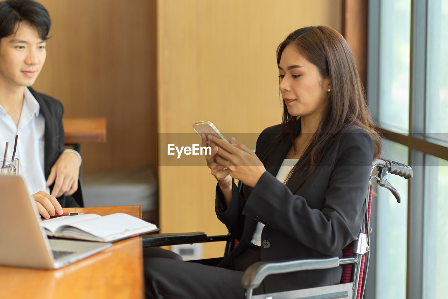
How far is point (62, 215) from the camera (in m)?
3.02
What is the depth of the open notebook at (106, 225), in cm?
283.4
